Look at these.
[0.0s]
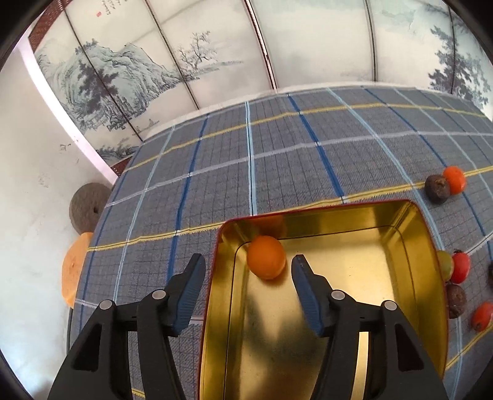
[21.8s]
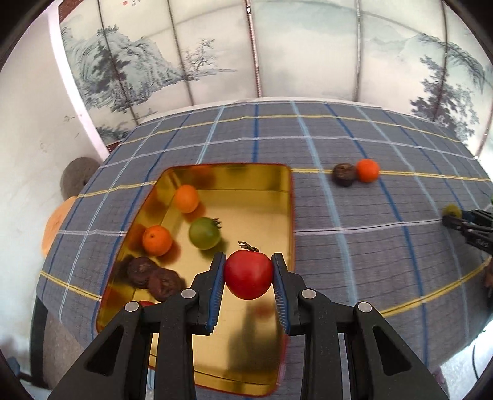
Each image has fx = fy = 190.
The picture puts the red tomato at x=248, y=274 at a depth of 0.096 m.
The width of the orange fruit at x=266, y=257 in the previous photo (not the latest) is 0.033 m.
